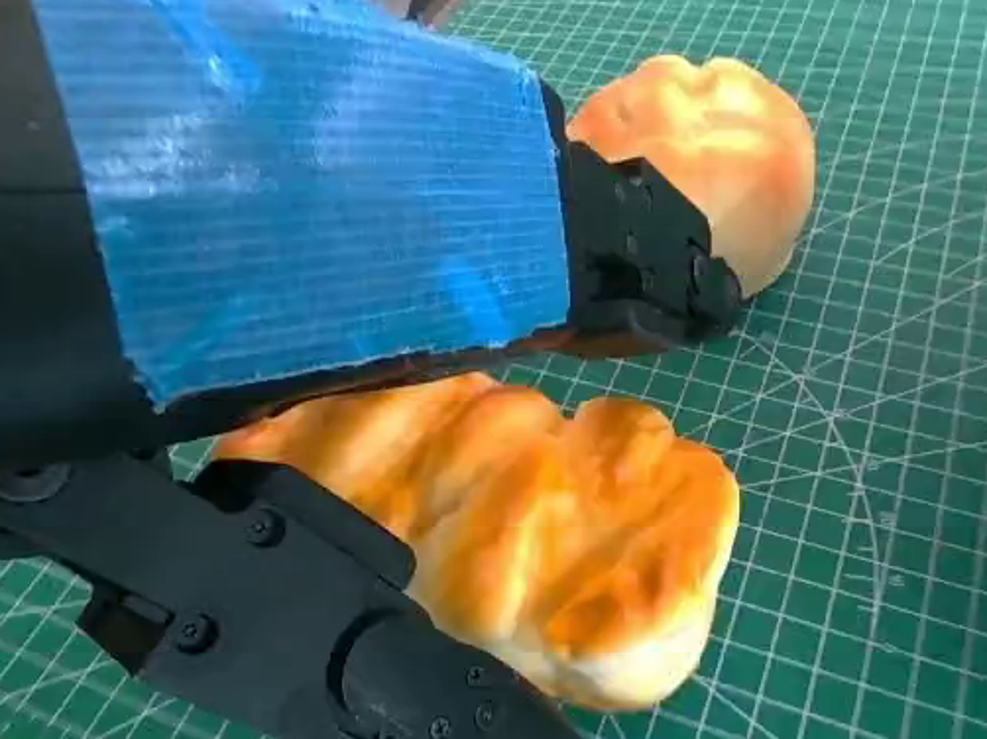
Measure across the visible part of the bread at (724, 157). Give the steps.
Physical size ≈ 6.0 cm
Edges: (632, 74), (801, 226)
Size in the image = sqrt((801 - 632)^2 + (226 - 74)^2) = 227 px
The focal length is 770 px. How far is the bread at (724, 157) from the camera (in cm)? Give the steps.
Depth = focal length * physical size / size in the image = 770 * 6.0 / 227 = 20.4 cm
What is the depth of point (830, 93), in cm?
27.1
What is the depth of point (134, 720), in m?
0.169
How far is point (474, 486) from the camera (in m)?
0.141
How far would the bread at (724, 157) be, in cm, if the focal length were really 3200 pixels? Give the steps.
Depth = focal length * physical size / size in the image = 3200 * 6.0 / 227 = 84.6 cm
